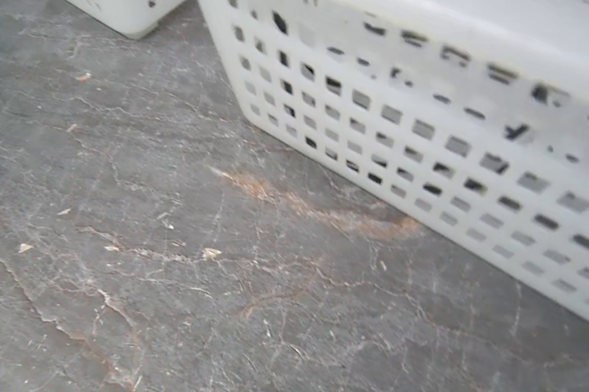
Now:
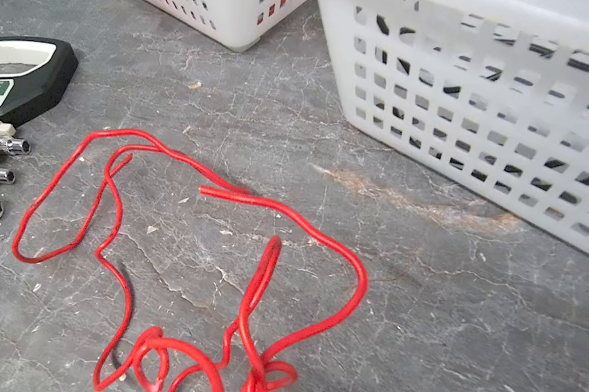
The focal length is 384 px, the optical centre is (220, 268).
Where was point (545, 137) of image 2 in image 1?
[429, 139]
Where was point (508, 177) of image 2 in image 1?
[402, 181]
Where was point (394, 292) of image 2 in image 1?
[293, 310]
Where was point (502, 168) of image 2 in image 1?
[395, 171]
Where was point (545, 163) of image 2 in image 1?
[433, 167]
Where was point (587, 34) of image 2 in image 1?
[450, 23]
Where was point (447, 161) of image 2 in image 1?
[344, 163]
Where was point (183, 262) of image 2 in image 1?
[61, 286]
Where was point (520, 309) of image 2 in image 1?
[419, 322]
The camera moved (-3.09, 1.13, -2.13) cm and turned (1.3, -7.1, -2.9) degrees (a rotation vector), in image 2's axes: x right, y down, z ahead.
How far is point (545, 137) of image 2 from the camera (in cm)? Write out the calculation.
Match in image 1: (429, 139)
Lens distortion: small, but non-square pixels can throw off triangulation
Depth ≈ 13.0 cm
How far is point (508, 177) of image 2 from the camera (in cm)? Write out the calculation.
Match in image 1: (402, 181)
Lens distortion: small
Corrected for the turn = (402, 181) rotated by (-1.3, 7.1, 2.9) degrees = (468, 195)
Shift in x = 468 - 508 = -40 px
Pixels from centre = 468 - 220 = 248 px
Depth = (focal length * move right - pixels from centre * move ahead) / shift = (384 * (-3.09) - 248 * (-2.13)) / (-40) = (-1186.56 - (-528.24)) / (-40) = -658.32 / (-40) = 16.5 cm
